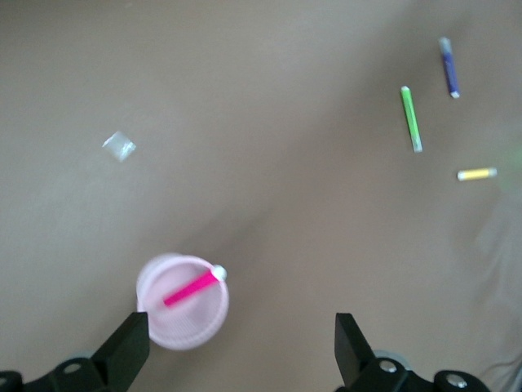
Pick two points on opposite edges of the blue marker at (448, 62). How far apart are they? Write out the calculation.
True size ≈ 14.7 cm
Edges: (443, 37), (455, 98)
Size in the image = √((455 − 443)² + (98 − 37)²) = 62 px
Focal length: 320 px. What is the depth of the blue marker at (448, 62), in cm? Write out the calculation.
Depth = focal length × true size ÷ size in the image = 320 × 14.7 ÷ 62 = 75.9 cm
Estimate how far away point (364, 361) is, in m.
0.112
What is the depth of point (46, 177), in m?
0.356
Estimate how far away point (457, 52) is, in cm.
73.7
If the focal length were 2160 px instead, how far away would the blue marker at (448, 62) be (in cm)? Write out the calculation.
Depth = focal length × true size ÷ size in the image = 2160 × 14.7 ÷ 62 = 512.1 cm
